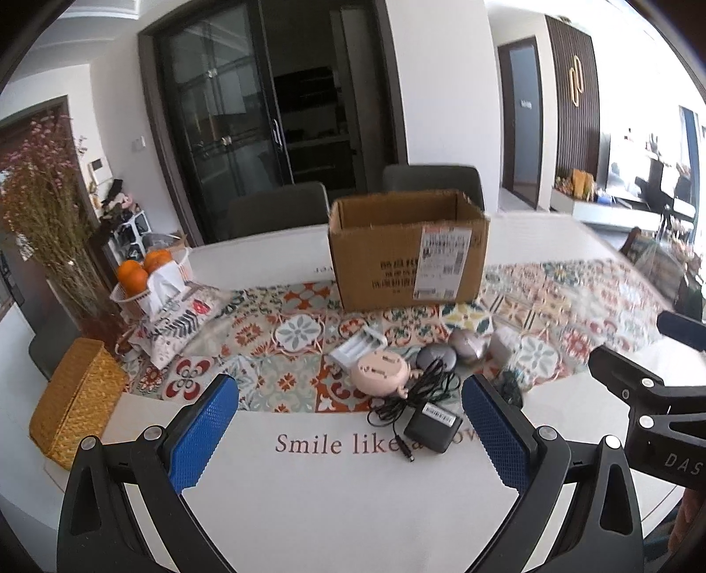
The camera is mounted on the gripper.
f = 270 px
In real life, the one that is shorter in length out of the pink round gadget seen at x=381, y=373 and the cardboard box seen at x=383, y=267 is the pink round gadget.
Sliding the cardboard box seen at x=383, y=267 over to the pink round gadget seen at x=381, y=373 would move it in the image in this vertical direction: down.
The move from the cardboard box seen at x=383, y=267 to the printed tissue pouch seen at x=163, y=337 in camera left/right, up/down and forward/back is 38.5 cm to the left, 11.5 cm down and 0.4 cm forward.
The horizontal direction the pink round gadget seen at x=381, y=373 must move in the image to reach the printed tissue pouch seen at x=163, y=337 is left.
